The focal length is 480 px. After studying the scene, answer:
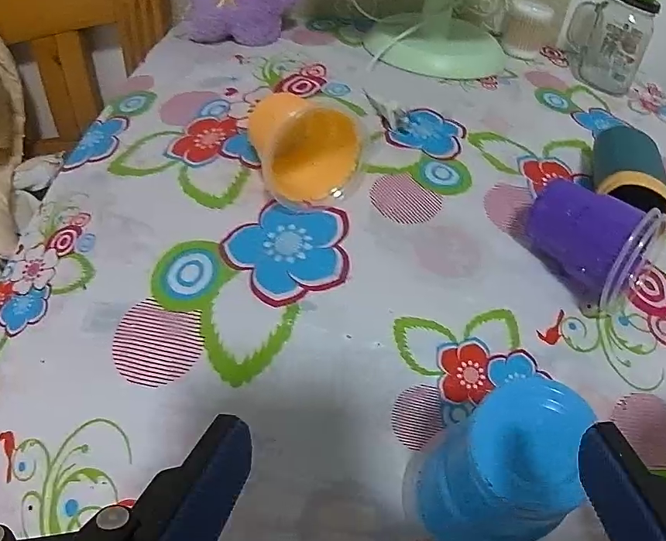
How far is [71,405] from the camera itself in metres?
0.231

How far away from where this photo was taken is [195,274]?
0.959ft

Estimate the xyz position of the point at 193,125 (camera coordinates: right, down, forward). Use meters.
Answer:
(-0.129, -0.130, 0.404)

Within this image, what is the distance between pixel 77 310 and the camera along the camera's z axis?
27.2cm

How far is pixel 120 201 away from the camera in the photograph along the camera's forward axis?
337 millimetres

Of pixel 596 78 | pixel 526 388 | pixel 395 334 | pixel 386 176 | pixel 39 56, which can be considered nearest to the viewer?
pixel 526 388

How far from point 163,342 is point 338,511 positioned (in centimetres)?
13.5

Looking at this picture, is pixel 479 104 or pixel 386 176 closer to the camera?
pixel 386 176

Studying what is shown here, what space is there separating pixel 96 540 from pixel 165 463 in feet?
0.517

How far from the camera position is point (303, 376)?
24.8 centimetres

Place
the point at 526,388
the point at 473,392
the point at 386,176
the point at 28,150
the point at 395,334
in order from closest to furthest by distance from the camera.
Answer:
the point at 526,388, the point at 473,392, the point at 395,334, the point at 386,176, the point at 28,150

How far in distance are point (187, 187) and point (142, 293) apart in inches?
3.96

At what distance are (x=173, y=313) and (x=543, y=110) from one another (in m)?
0.411

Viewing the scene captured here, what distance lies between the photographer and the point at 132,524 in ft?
0.241

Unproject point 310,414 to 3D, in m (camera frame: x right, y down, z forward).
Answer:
(-0.013, 0.072, 0.234)

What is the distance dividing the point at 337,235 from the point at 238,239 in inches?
2.58

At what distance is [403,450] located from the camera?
0.725 ft

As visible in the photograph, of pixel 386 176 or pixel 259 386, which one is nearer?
pixel 259 386

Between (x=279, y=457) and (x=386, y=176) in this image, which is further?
(x=386, y=176)

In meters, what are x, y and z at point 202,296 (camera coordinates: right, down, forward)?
(-0.080, 0.015, 0.282)

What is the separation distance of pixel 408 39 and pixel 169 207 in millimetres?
340

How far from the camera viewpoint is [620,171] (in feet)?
0.984

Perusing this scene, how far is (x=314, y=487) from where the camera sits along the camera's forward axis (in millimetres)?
209
